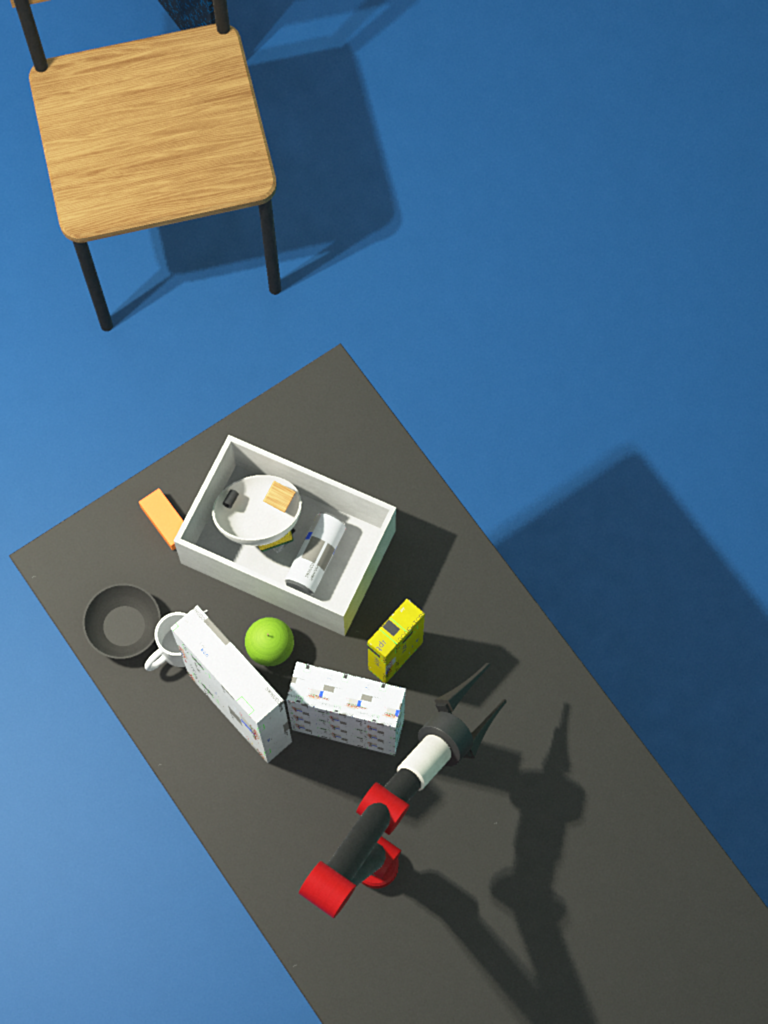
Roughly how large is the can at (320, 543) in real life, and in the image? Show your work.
Actual span: about 13.8 cm
Opposite edges: (297, 590), (334, 516)
Span in pixels = sqrt((334 - 297)^2 + (590 - 516)^2) = 83 px
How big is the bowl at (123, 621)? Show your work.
Actual span: about 12.3 cm
Opposite edges: (83, 621), (159, 621)
Span in pixels = 159 - 83 = 76 px
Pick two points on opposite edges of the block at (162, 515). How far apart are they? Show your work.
Actual span: about 8.3 cm
Opposite edges: (148, 495), (176, 534)
Span in pixels = sqrt((176 - 148)^2 + (534 - 495)^2) = 48 px
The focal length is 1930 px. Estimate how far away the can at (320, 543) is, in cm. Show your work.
Distance = focal length * actual span / span in pixels = 1930 * 13.8 / 83 = 320.9 cm
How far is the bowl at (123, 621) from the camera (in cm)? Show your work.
Distance = focal length * actual span / span in pixels = 1930 * 12.3 / 76 = 312.4 cm
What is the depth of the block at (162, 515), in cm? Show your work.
Distance = focal length * actual span / span in pixels = 1930 * 8.3 / 48 = 333.7 cm
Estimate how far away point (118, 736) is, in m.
3.954
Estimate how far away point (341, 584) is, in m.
3.190
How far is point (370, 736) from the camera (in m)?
3.010
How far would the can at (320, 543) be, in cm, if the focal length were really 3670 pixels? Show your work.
Distance = focal length * actual span / span in pixels = 3670 * 13.8 / 83 = 610.2 cm
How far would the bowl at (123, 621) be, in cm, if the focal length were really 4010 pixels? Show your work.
Distance = focal length * actual span / span in pixels = 4010 * 12.3 / 76 = 649.0 cm
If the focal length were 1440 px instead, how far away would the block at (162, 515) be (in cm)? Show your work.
Distance = focal length * actual span / span in pixels = 1440 * 8.3 / 48 = 249.0 cm
